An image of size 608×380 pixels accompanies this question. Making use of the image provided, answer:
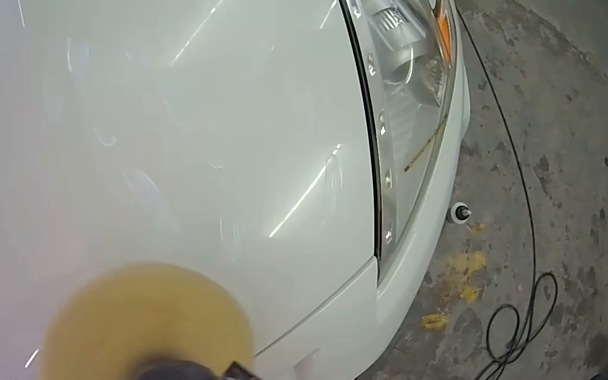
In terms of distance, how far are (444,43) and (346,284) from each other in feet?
1.056

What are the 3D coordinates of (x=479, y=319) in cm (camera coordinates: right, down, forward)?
(62.0, 41.1, 109.0)

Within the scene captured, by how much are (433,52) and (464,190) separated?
2.806 ft

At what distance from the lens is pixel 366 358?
504 millimetres

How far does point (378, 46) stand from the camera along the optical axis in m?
0.365

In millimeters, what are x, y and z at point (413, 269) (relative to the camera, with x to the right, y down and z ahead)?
(158, 106, 490)

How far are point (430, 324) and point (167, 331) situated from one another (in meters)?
1.003

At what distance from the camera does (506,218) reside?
1154mm

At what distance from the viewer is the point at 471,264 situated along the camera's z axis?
111.9 cm

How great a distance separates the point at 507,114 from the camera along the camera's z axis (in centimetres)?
122.6

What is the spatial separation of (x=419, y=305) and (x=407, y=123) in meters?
0.787

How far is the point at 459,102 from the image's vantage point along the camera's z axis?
49.4 centimetres

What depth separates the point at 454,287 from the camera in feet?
3.593

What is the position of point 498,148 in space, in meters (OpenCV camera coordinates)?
(0.716, -0.170, 1.189)

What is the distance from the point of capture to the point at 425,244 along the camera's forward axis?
1.613 feet

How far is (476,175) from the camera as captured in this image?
3.834ft
